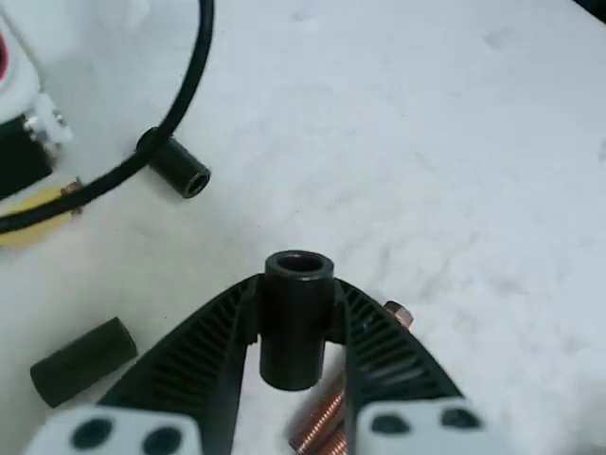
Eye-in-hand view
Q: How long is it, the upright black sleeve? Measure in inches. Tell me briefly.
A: 1.7 in or so.
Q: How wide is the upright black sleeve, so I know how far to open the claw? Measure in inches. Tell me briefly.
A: 0.9 in or so.
